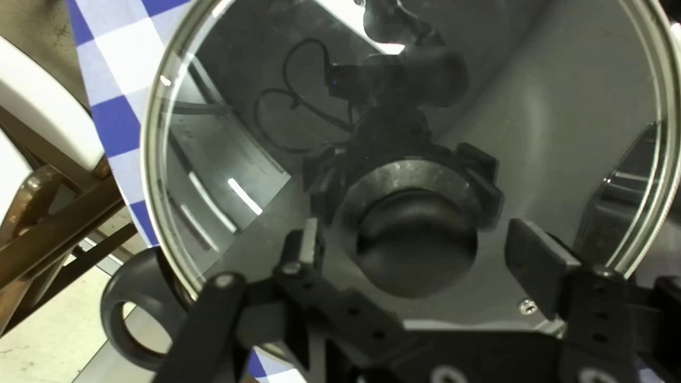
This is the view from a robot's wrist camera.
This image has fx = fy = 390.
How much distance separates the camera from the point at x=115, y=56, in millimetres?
Around 281 mm
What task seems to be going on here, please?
The gripper seems to be reaching for the knob of a glass lid, perhaps to lift it.
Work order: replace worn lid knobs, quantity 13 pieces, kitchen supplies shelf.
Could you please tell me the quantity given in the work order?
13 pieces
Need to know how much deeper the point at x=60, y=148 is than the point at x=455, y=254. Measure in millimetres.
Around 493 mm
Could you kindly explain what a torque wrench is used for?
A torque wrench is used to tighten a bolt or nut to a set amount of torque.
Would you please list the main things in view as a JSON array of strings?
["glass lid", "black lid knob", "black side handle", "blue and white checked cloth", "black gripper"]
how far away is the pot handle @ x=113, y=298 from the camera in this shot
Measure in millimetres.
Around 232 mm
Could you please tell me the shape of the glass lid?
Round, like a circle
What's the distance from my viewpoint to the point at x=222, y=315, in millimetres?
Around 97 mm
